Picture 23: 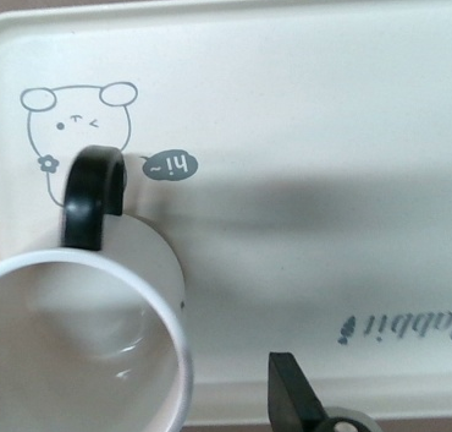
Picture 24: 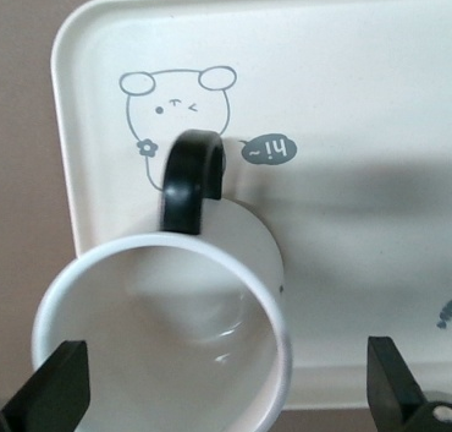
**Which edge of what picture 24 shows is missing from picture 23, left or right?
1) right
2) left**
2) left

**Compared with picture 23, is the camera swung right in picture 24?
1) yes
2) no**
2) no

